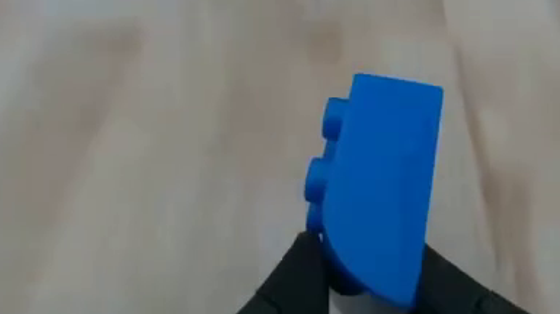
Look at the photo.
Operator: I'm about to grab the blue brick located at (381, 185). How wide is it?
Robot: Approx. 25 mm.
